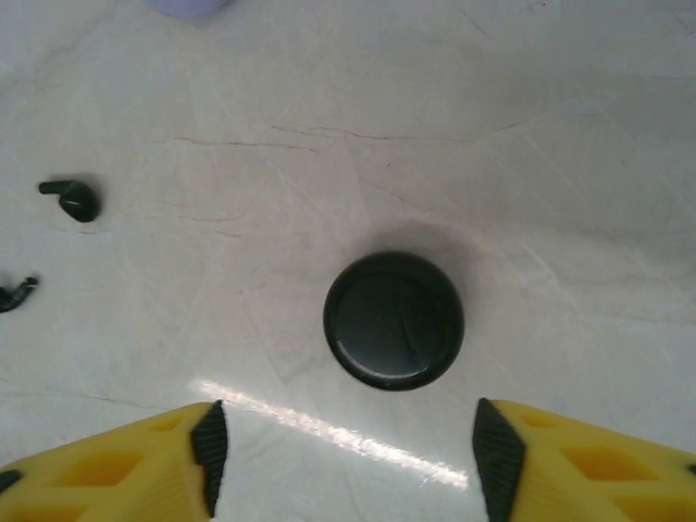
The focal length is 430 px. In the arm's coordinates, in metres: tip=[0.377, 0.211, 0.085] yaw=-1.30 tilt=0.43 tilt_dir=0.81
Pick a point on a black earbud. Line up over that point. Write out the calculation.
Black earbud: at (78, 200)
Spot straight below the gripper: (385, 350)
Gap right in the picture ≈ -0.133 m
Gap up in the picture ≈ 0.056 m
Picture right, in the arm's axes = (cos(yaw), sin(yaw)) = (cos(-1.30), sin(-1.30)) = (0.267, -0.964)
Picture up, in the arm's axes = (-sin(yaw), cos(yaw)) = (0.964, 0.267)
Move = gap right × picture right + gap up × picture up = -0.133 × (0.267, -0.964) + 0.056 × (0.964, 0.267) = (0.018, 0.143) m
Target = tip + move = (0.377, 0.211) + (0.018, 0.143) = (0.395, 0.354) m
Length of the move = √(0.018² + 0.143²) = 0.144 m
Lined up before the move (within 0.02 m)? 0.144 ≥ 0.02, so no
